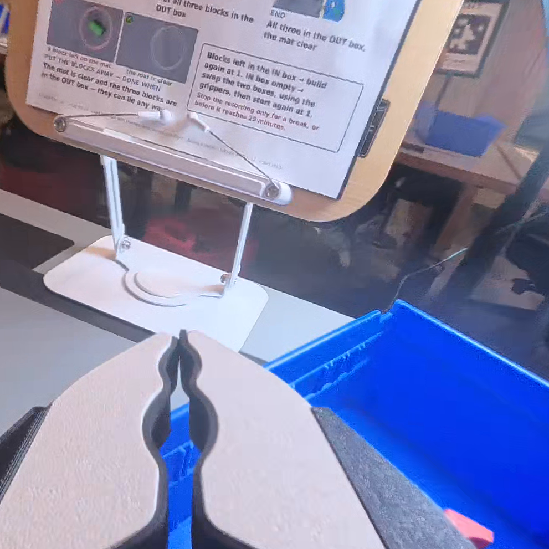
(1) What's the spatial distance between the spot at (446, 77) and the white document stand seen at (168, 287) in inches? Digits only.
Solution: 103.3
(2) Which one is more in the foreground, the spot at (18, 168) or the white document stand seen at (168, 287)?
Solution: white document stand seen at (168, 287)
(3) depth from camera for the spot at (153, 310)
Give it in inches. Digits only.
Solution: 17.9
